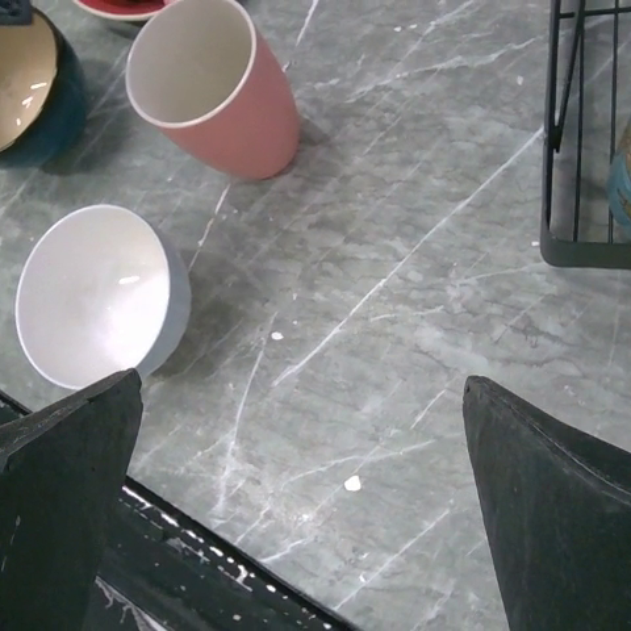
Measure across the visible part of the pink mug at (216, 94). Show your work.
Physical size ~ 7.4 cm
Edges: (178, 143), (262, 37)
Size in pixels = sqrt((262 - 178)**2 + (143 - 37)**2) = 135 px
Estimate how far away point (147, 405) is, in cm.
40.3
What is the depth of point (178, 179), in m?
0.427
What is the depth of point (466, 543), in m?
0.324
